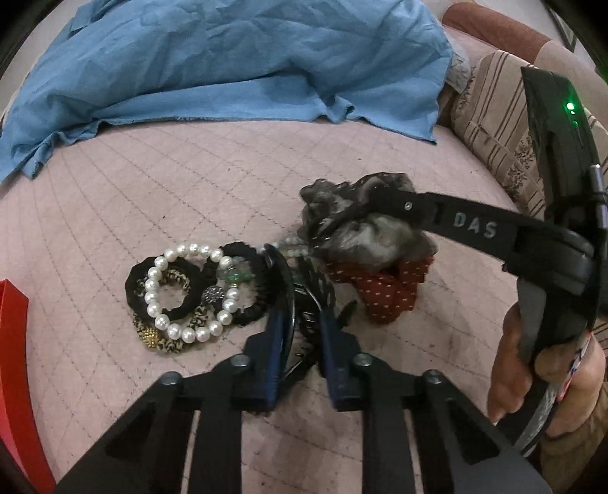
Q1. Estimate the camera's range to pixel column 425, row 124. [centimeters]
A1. 38.1 cm.

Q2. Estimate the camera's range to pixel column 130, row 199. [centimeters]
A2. 17.7 cm.

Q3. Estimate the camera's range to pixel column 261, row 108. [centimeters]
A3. 30.3 cm.

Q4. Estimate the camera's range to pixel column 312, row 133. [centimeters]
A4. 29.2 cm.

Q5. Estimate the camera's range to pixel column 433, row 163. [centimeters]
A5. 32.6 cm.

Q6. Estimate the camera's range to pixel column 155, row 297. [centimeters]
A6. 12.1 cm.

